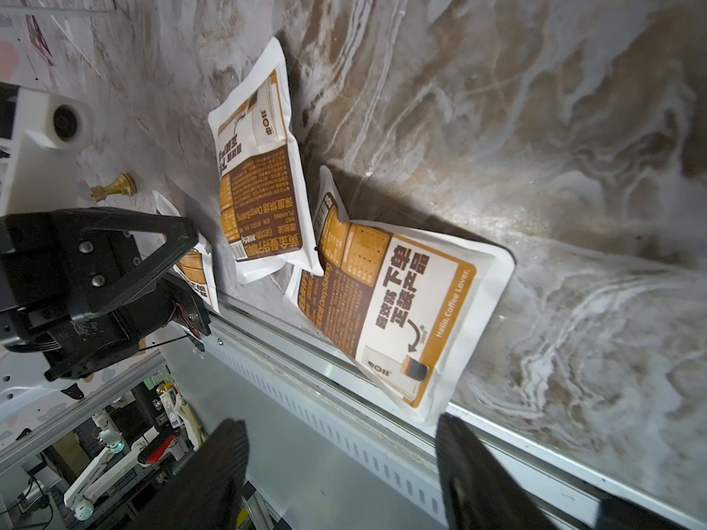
Query: For alignment with the small gold chess pawn seen at (123,185), what lateral step should the arm take, in centimeters? Leave out the unit. Positive means right.
Result: -28.3
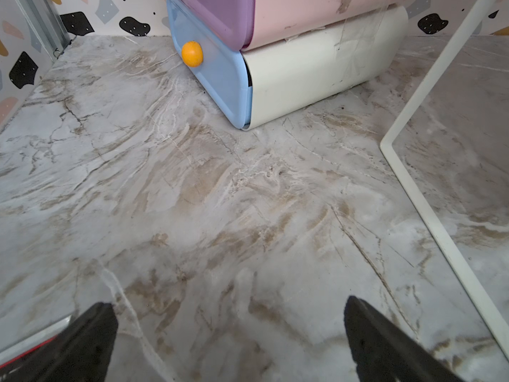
Query: For alignment with the white shelf leg seen at (420,202), what lateral step should the arm take, in centimeters? Leave out the unit. Count right as positive.
Result: +15.9
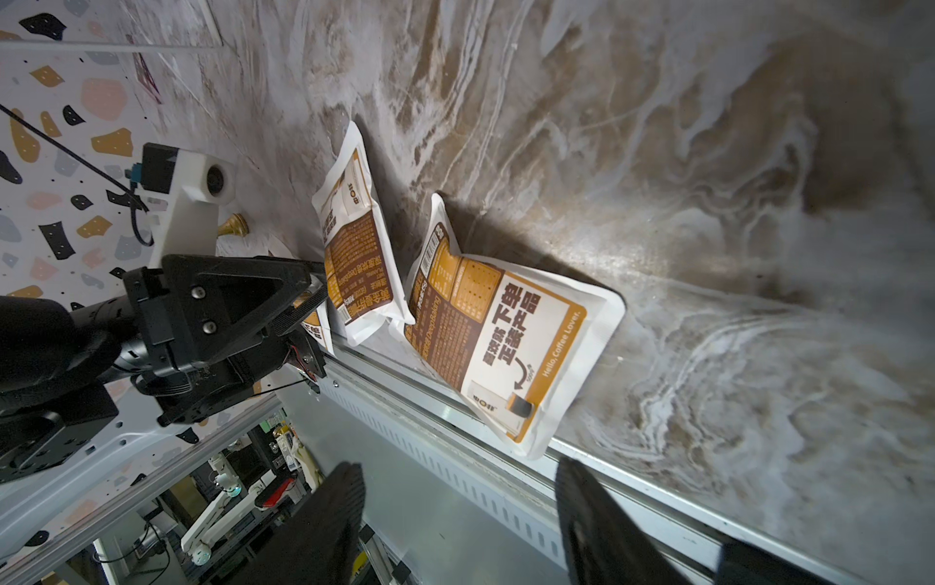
Query: For alignment with the small gold chess pawn seen at (235,226), what lateral step should the arm take, in centimeters? Leave out the unit. Count right as positive.
Result: -28.7
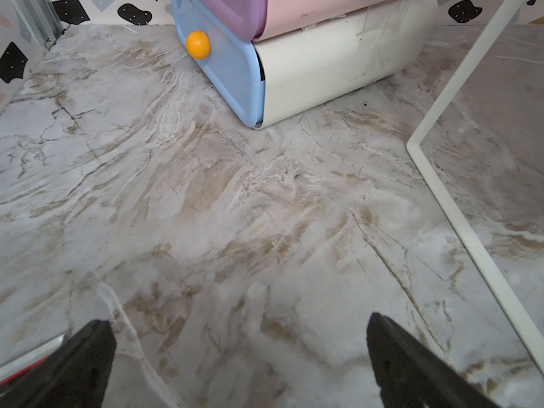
Query: For alignment with the white shelf leg seen at (488,265), what lateral step should the arm take, in centimeters? Leave out the unit. Positive means right.
Result: +16.3
